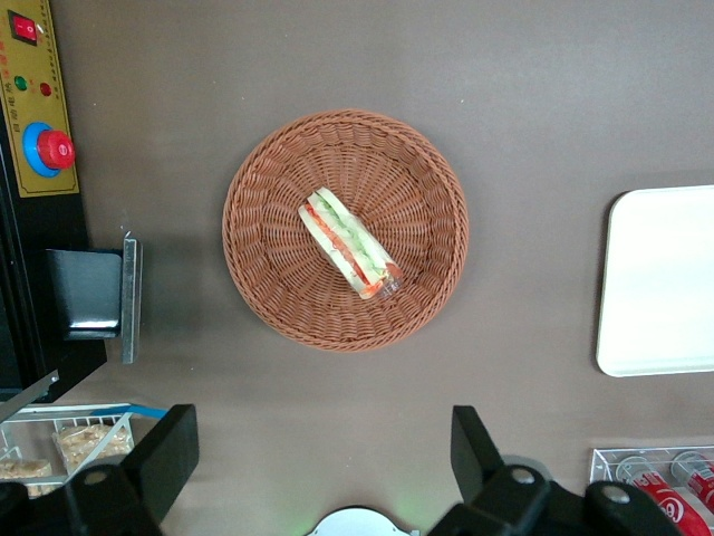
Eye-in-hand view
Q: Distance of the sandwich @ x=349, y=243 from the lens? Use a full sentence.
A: From where the picture was taken, the sandwich @ x=349, y=243 is about 48.5 cm away.
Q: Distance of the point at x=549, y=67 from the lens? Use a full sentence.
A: From where the picture was taken, the point at x=549, y=67 is about 51.6 cm away.
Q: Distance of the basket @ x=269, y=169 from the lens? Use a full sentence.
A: From where the picture was taken, the basket @ x=269, y=169 is about 51.7 cm away.
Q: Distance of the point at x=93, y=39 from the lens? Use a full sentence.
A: From where the picture was taken, the point at x=93, y=39 is about 51.0 cm away.
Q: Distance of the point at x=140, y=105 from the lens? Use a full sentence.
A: From where the picture was taken, the point at x=140, y=105 is about 53.0 cm away.
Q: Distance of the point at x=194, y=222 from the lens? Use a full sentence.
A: From where the picture was taken, the point at x=194, y=222 is about 57.0 cm away.
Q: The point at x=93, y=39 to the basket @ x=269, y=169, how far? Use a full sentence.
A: The direct distance between the point at x=93, y=39 and the basket @ x=269, y=169 works out to 25.8 cm.
